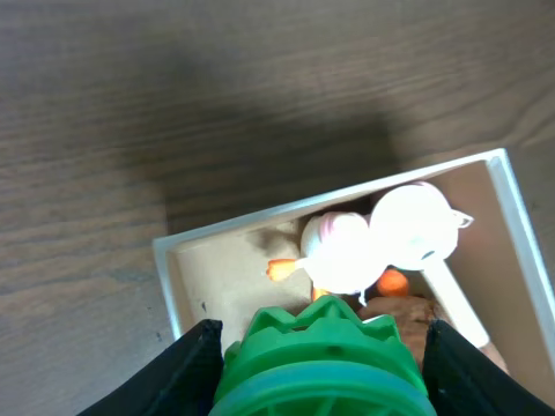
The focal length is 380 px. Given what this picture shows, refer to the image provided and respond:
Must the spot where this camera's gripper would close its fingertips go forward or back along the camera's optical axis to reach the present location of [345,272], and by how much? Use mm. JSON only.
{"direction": "forward", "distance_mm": 127}

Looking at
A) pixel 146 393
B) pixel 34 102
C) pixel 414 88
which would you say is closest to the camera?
pixel 146 393

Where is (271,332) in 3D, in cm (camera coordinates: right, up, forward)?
(-0.1, -2.8, 8.4)

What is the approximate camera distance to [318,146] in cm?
28.4

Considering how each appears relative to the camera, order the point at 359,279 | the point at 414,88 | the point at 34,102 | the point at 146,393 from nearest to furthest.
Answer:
the point at 146,393
the point at 359,279
the point at 34,102
the point at 414,88

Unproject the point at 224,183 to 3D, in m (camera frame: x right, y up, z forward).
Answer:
(-0.036, 0.017, 0.266)

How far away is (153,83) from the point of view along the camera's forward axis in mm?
266

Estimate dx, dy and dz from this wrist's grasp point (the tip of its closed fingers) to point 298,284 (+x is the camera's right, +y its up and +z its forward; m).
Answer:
(0.007, -0.020, 0.169)

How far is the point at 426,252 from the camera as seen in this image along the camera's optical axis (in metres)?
0.207

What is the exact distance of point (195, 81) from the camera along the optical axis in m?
0.273

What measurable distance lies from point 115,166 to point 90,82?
0.059 metres

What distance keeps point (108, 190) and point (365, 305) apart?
179 mm

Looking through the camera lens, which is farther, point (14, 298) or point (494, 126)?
point (494, 126)

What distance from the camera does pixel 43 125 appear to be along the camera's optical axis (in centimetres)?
24.9

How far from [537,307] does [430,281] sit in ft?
0.191

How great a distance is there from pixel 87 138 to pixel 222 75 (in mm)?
100

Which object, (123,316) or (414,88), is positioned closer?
(123,316)

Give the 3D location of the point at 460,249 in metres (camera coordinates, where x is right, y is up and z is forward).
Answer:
(0.121, -0.027, 0.236)

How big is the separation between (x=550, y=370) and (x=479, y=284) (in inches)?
2.33

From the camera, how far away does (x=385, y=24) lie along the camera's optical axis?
0.313 m

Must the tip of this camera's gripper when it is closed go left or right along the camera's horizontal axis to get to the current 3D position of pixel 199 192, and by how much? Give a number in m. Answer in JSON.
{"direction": "left", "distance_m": 0.061}

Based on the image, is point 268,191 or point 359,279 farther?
point 268,191

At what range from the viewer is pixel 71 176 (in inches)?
9.75

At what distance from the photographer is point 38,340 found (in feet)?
0.758

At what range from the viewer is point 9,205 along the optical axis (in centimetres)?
23.9

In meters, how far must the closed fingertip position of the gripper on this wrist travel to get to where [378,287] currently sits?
0.153

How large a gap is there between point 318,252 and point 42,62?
213mm
